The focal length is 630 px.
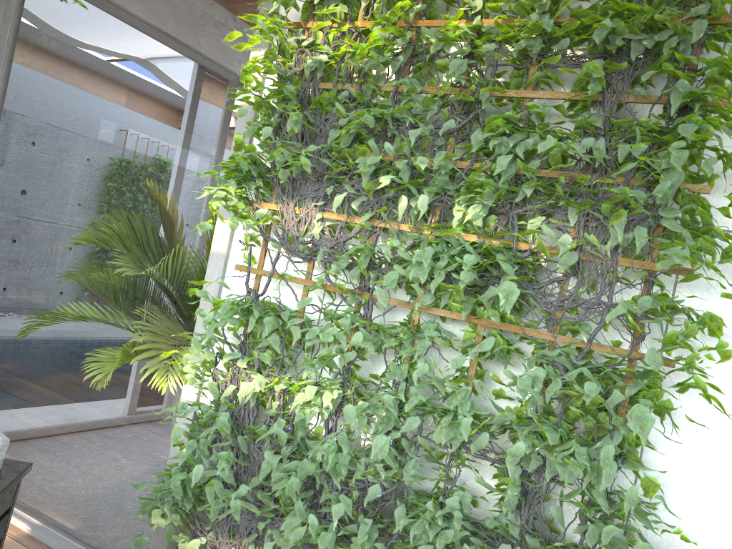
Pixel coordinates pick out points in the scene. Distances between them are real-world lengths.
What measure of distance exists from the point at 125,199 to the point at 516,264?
5.81 feet

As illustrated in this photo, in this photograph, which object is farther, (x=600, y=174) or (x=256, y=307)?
(x=256, y=307)

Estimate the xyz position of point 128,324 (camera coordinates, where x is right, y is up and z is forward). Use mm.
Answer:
(-987, -209, 2633)

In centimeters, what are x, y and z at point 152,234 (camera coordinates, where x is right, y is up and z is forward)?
(-88, 16, 262)

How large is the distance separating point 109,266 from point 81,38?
1109 mm

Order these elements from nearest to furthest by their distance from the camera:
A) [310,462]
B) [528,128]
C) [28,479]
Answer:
[528,128] → [310,462] → [28,479]

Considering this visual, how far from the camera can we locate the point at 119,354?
264cm

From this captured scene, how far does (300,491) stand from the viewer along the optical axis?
1.97 meters

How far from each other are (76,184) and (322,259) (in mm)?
1493

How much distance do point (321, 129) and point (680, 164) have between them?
1.08 m

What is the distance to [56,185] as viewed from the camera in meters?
2.93

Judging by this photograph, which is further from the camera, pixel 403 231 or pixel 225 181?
pixel 225 181

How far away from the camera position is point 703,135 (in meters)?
1.46

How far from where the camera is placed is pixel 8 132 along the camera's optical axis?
315 cm

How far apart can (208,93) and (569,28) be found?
1463mm

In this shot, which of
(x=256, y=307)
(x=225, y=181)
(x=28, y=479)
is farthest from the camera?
(x=28, y=479)

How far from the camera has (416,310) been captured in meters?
1.81

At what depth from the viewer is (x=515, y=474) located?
1.66 meters

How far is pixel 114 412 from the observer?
8.61ft

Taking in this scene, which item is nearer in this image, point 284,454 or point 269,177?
point 284,454

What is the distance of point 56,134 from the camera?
2.97m

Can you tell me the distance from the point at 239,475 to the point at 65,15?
2.36m

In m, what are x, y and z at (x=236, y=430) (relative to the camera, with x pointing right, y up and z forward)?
(-0.43, -0.52, 2.12)
